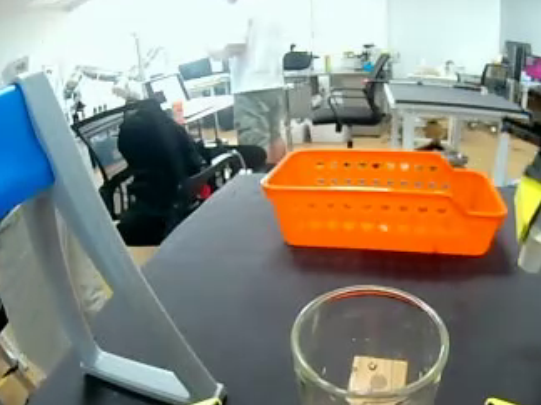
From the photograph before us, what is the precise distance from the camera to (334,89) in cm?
357.2

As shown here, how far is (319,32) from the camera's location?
15.338 ft

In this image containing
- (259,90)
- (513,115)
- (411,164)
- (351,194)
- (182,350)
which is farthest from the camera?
(259,90)

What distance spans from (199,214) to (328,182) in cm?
22.4

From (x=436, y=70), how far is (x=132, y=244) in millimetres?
3338

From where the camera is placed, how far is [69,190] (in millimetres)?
186

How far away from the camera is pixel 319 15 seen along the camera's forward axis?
4567 mm

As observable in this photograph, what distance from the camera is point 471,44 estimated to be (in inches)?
160.61

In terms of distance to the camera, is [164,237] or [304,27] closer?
[164,237]

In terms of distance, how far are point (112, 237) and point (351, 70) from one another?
13.163 ft

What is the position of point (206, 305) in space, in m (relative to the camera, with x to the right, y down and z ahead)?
(-0.075, 0.112, 0.382)

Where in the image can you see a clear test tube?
(368, 399)

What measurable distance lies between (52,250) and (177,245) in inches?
11.20

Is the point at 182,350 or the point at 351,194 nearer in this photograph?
the point at 182,350

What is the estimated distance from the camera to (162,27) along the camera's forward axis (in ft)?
15.873

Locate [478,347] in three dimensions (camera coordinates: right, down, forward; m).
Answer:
(0.185, 0.127, 0.259)

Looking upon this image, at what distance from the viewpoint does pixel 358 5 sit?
14.268 ft

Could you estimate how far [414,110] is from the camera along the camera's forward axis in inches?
60.29
